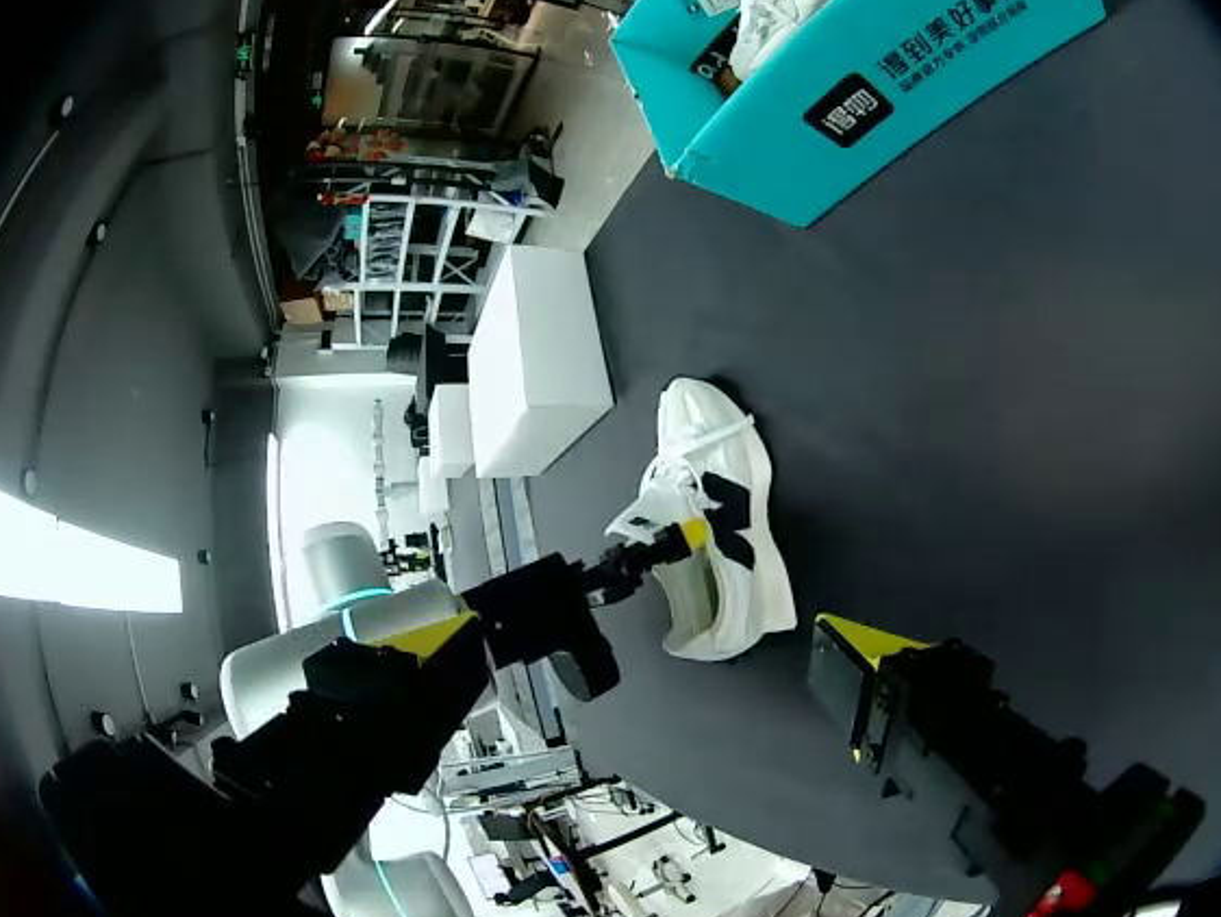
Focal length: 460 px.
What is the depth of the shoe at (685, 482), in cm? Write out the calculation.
Actual size ≈ 27.4 cm
Opposite edges: (669, 384), (716, 659)
Size in the image = √((716 - 669)² + (659 - 384)²) = 279 px
Distance from the camera = focal length · actual size / size in the image = 460 · 27.4 / 279 = 45.2 cm
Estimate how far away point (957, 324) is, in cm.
26.3
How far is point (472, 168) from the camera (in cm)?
277.1
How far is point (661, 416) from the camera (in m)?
0.475
